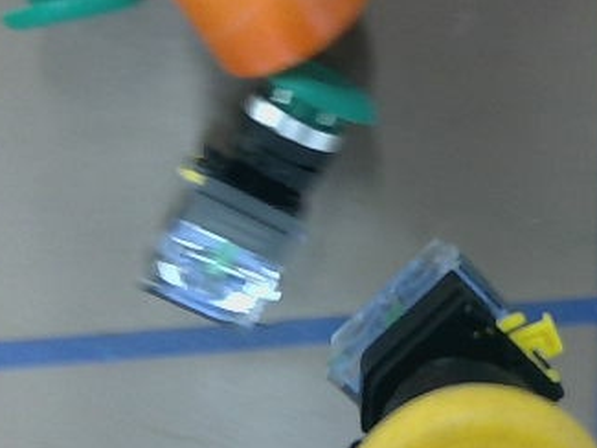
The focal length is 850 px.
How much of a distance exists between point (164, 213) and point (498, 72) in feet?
0.376

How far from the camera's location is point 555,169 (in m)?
0.271

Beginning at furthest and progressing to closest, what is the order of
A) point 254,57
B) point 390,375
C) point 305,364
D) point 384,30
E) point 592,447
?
point 305,364
point 384,30
point 254,57
point 390,375
point 592,447

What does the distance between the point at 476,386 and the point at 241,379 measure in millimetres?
171

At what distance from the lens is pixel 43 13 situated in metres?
0.222

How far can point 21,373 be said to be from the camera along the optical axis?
0.952 feet

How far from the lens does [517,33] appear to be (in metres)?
0.259

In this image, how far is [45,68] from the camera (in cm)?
26.2

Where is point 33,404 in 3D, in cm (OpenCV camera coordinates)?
(-8.6, 5.9, 29.3)

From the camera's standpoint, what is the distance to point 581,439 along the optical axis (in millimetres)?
122

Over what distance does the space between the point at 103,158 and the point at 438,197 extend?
106mm

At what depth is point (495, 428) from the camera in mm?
121

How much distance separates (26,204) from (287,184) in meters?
0.086

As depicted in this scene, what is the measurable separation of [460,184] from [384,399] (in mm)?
121

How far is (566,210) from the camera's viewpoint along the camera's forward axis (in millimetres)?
275

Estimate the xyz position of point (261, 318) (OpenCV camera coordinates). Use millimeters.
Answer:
(-12, 31, 286)

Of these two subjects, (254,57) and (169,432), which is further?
(169,432)

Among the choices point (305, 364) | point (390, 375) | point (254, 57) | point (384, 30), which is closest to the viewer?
point (390, 375)

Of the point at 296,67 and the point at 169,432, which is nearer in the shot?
the point at 296,67

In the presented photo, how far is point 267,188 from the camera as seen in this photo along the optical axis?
24.3 centimetres

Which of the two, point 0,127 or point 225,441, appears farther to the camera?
point 225,441

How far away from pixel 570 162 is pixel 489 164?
27 millimetres

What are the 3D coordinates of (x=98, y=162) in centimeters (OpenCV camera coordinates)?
(-6.1, -1.9, 27.1)
